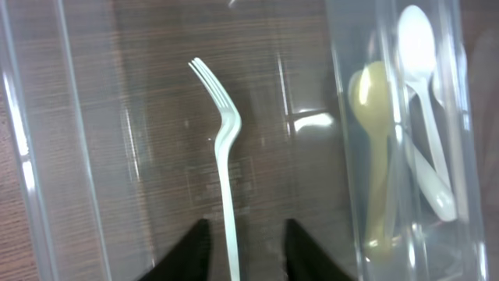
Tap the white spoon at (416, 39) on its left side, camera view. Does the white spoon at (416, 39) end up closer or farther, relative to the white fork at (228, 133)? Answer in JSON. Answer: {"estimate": "farther"}
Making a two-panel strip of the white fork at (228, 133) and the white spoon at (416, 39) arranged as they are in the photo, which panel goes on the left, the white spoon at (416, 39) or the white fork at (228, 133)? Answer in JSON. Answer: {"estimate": "the white fork"}
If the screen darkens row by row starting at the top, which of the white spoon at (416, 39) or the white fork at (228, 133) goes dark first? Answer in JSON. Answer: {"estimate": "the white spoon"}
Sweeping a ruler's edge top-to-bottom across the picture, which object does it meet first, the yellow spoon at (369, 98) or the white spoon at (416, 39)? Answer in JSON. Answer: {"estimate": "the white spoon"}
